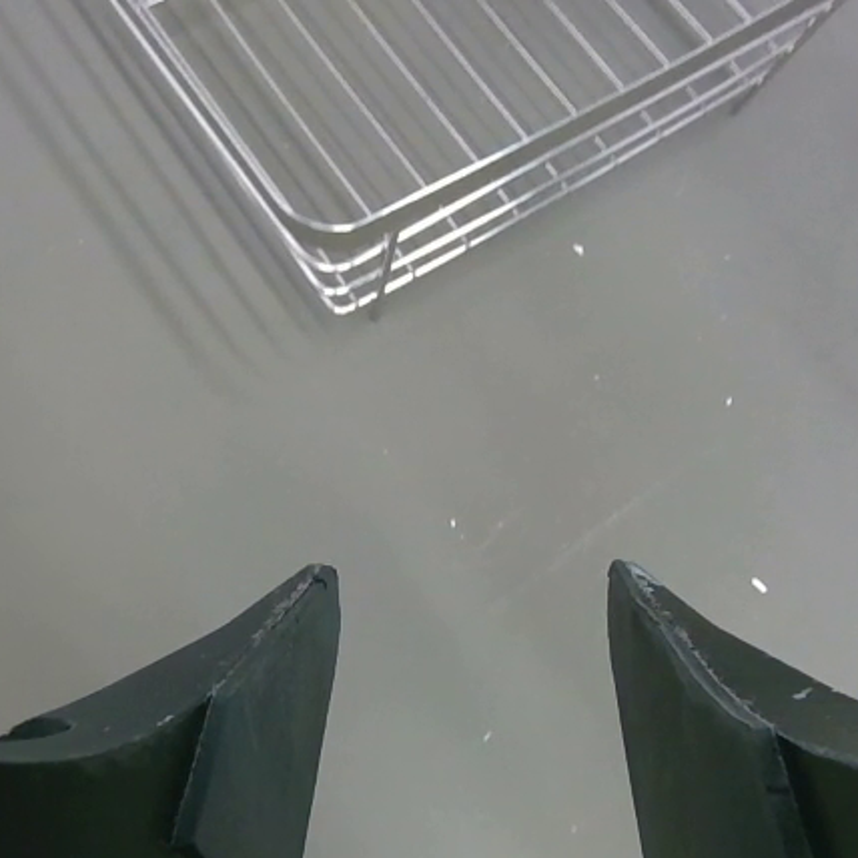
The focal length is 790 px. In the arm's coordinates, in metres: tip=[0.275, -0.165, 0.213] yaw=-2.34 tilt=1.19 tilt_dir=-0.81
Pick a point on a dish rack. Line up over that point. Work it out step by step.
Dish rack: pixel (395, 131)
Going straight down, the gripper lands at: (438, 669)
Error right in the image ≈ -0.025 m
Error up in the image ≈ 0.268 m
Image right, in the arm's axes = (cos(yaw), sin(yaw)) = (cos(-2.34), sin(-2.34)) = (-0.696, -0.718)
Image up, in the arm's axes = (-sin(yaw), cos(yaw)) = (0.718, -0.696)
Move = error right × image right + error up × image up = -0.025 × (-0.696, -0.718) + 0.268 × (0.718, -0.696) = (0.210, -0.169) m
New position = tip + move = (0.275, -0.165) + (0.210, -0.169) = (0.485, -0.334) m
Distance to move = √(0.210² + (-0.169)²) = 0.270 m
Lined up already (within 0.02 m)? 0.270 ≥ 0.02, so no
